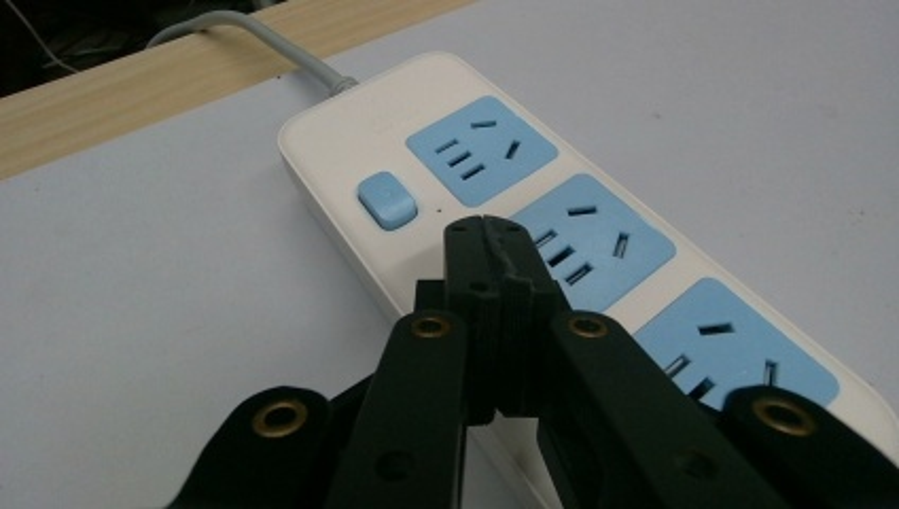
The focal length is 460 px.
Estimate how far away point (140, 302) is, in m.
0.148
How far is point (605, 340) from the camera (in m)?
0.069
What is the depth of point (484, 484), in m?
0.114
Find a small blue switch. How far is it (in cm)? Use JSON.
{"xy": [386, 200], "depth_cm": 12.5}
